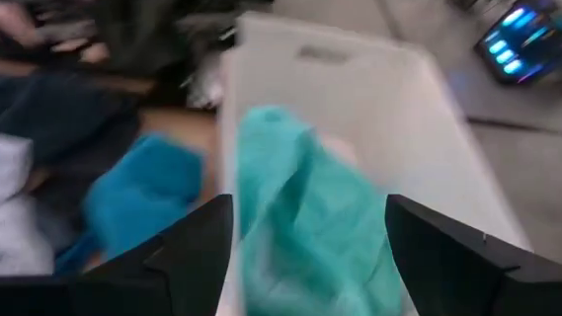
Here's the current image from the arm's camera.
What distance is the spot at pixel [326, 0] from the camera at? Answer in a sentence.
From the look of it, the spot at pixel [326, 0] is 2.7 meters from the camera.
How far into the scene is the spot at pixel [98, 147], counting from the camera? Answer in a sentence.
The spot at pixel [98, 147] is at a depth of 0.4 meters.
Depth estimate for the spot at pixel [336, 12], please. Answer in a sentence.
The z-distance from the camera to the spot at pixel [336, 12] is 2.6 meters.
